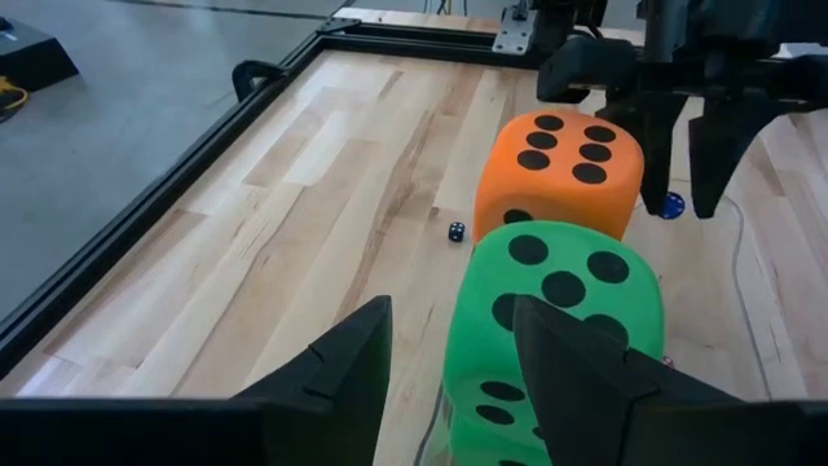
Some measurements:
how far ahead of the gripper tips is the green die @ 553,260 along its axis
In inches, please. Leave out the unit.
1.6
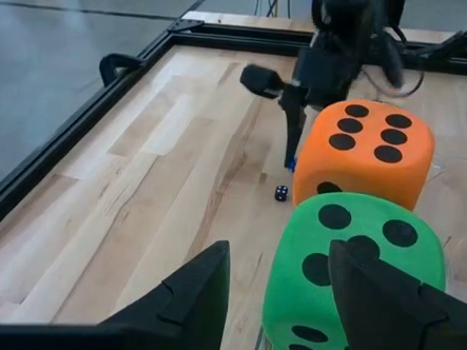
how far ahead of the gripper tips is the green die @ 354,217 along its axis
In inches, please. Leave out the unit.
1.6
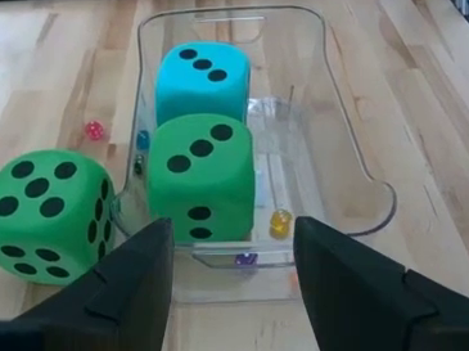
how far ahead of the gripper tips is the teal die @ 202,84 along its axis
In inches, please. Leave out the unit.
10.2
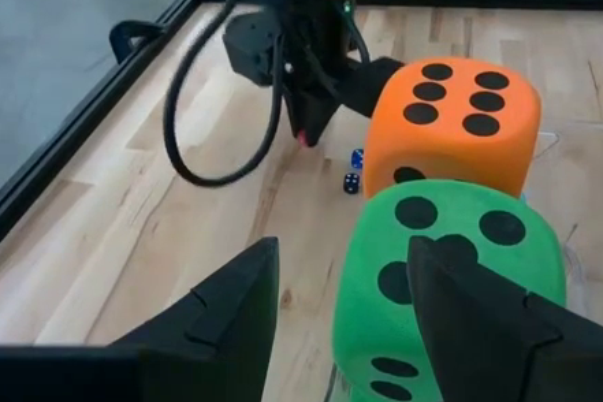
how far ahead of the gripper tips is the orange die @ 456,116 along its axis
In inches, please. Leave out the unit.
4.5
